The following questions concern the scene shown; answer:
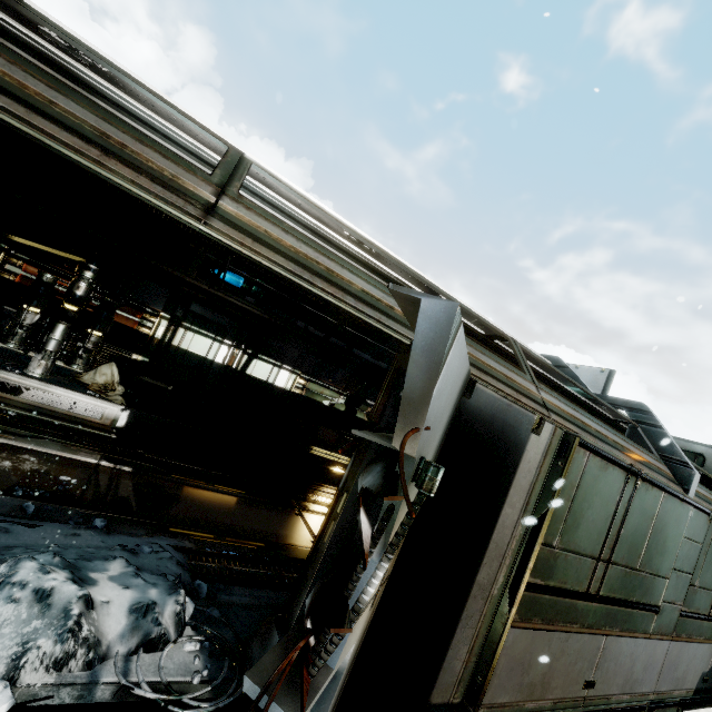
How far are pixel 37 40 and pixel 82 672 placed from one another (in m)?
4.24

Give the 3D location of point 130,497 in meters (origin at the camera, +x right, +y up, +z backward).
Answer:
(-3.21, -2.02, -5.07)

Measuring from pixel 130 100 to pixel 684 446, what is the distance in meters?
15.4

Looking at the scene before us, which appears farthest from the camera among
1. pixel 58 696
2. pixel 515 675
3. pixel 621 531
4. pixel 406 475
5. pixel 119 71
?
pixel 621 531

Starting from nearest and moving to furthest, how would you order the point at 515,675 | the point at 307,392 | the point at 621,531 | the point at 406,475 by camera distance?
the point at 406,475 < the point at 515,675 < the point at 621,531 < the point at 307,392

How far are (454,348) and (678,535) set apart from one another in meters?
5.24

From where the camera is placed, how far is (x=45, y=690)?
2004mm

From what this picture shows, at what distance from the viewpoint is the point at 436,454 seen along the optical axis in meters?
2.56

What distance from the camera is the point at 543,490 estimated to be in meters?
3.45

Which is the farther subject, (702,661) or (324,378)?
(324,378)

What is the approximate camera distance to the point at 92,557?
330 cm

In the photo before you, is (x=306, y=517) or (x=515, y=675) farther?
(x=306, y=517)

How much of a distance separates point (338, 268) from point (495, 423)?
6.06 feet

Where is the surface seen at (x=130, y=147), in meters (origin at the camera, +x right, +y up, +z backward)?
(-1.29, 1.19, -2.03)

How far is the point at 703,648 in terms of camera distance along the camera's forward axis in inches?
213

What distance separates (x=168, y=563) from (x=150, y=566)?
25 centimetres

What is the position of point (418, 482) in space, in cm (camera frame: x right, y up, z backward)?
(31, -63, -178)

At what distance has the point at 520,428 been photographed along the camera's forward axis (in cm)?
320

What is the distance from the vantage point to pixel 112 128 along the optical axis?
2.03 meters

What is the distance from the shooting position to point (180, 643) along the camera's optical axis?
104 inches

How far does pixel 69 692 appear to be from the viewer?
2045 millimetres

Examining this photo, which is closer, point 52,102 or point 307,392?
point 52,102

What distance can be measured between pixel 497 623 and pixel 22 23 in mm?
7025
